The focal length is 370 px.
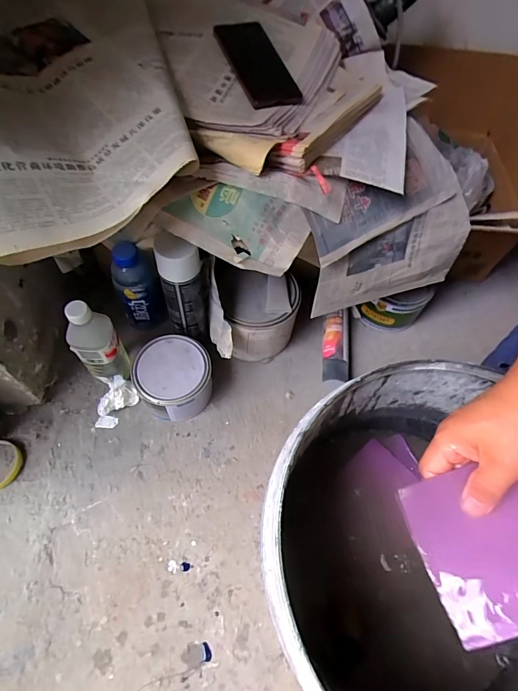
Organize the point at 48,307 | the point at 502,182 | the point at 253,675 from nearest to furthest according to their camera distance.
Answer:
the point at 253,675
the point at 48,307
the point at 502,182

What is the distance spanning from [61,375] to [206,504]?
0.367 m

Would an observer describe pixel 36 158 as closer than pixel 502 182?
Yes

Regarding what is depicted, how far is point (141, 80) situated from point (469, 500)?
22.29 inches

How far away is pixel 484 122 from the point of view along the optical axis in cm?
94.4

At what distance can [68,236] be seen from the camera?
0.381 meters

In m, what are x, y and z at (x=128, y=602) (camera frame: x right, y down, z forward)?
(-0.195, 0.384, 0.559)

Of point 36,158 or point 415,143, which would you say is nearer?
point 36,158

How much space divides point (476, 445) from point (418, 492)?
63mm

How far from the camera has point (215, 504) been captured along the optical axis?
0.631m

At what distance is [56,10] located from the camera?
21.16 inches

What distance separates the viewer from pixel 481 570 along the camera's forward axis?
0.285m

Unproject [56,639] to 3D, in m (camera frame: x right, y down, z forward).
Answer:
(-0.287, 0.418, 0.531)

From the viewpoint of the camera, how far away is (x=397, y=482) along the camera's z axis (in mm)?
471

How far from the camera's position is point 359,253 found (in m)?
0.543

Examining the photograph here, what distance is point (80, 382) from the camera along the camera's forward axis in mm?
715

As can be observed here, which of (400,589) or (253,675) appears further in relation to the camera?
(253,675)

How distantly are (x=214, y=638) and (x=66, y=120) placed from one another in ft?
2.368

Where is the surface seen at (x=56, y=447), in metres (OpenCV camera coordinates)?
(-0.359, 0.180, 0.664)

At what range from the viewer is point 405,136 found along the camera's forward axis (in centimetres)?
53.5

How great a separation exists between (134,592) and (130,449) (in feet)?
0.718

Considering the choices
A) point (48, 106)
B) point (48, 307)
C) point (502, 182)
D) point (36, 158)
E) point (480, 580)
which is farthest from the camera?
point (502, 182)

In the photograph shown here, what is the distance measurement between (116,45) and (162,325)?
0.469 meters
